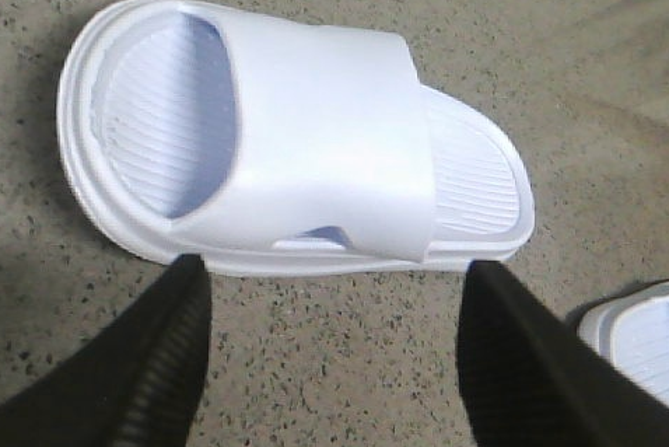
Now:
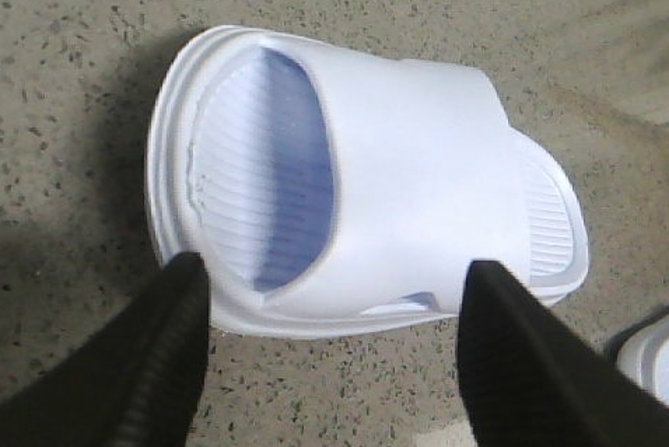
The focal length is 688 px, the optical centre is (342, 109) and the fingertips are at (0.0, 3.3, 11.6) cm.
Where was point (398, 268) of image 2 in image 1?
[300, 202]
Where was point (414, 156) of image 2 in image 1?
[320, 106]
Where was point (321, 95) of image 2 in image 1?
[230, 52]
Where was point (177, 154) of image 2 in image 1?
[82, 95]
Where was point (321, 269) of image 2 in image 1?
[222, 198]
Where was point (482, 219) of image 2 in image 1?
[388, 163]
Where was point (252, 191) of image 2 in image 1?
[174, 140]
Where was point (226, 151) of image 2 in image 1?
[146, 102]
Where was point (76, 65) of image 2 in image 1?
[9, 29]
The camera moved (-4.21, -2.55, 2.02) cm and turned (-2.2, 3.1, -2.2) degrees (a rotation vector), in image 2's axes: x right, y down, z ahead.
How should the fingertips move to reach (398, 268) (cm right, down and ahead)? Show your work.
Same point in image 1: (300, 202)
Lens distortion: small
With the camera's turn undone = (300, 202) rotated by (2.2, -3.1, 2.2) degrees = (260, 173)
Shift in x = 260 - 398 = -138 px
Pixels from centre = 260 - 342 = -82 px
Depth = (focal length * move right - pixels from centre * move ahead) / shift = (688 * (-4.21) - (-82) * 2.02) / (-138) = (-2896.48 - (-165.64)) / (-138) = -2730.84 / (-138) = 19.8 cm
Right of the camera = (x - centre x) * depth / focal length = (398 - 342) * 19.8 / 688 = 1.6 cm
Down from the camera = (y - centre y) * depth / focal length = (268 - 109) * 19.8 / 688 = 4.6 cm
From the fingertips = (right, down, depth) - fingertips = (1.6, 4.6, 19.8) - (0.0, 3.3, 11.6) = (1.6, 1.3, 8.2) cm
Between the fingers? no
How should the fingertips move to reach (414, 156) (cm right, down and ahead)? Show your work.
Same point in image 1: (320, 106)
Lens distortion: small
With the camera's turn undone = (320, 106) rotated by (2.2, -3.1, 2.2) degrees = (283, 78)
Shift in x = 283 - 414 = -131 px
Pixels from centre = 283 - 342 = -59 px
Depth = (focal length * move right - pixels from centre * move ahead) / shift = (688 * (-4.21) - (-59) * 2.02) / (-131) = (-2896.48 - (-119.18)) / (-131) = -2777.3 / (-131) = 21.2 cm
Right of the camera = (x - centre x) * depth / focal length = (414 - 342) * 21.2 / 688 = 2.2 cm
Down from the camera = (y - centre y) * depth / focal length = (156 - 109) * 21.2 / 688 = 1.4 cm
From the fingertips = (right, down, depth) - fingertips = (2.2, 1.4, 21.2) - (0.0, 3.3, 11.6) = (2.2, -1.9, 9.6) cm
Between the fingers? no
